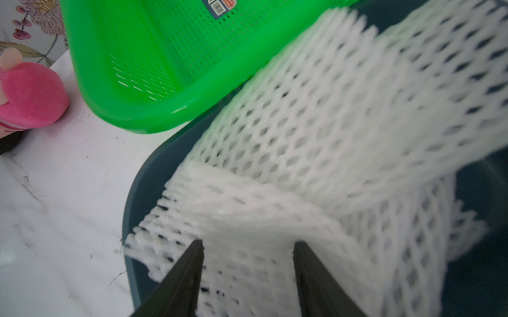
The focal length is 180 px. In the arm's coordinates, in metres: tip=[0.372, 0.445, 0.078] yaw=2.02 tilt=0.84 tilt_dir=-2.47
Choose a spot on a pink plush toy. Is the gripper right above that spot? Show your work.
Pink plush toy: pixel (41, 88)
Where the gripper would land: (266, 242)
Gap right in the image ≈ -0.292 m
Gap up in the image ≈ 0.168 m
Image right, in the arm's axes = (cos(yaw), sin(yaw)) = (cos(2.02), sin(2.02)) = (-0.434, 0.901)
Image up, in the arm's axes = (-sin(yaw), cos(yaw)) = (-0.901, -0.434)
Move = gap right × image right + gap up × image up = -0.292 × (-0.434, 0.901) + 0.168 × (-0.901, -0.434) = (-0.025, -0.336) m
Goal = tip + move = (0.372, 0.445) + (-0.025, -0.336) = (0.347, 0.109) m
Distance to move = √((-0.025)² + (-0.336)²) = 0.337 m
Lined up (within 0.02 m)? 0.337 ≥ 0.02, so no
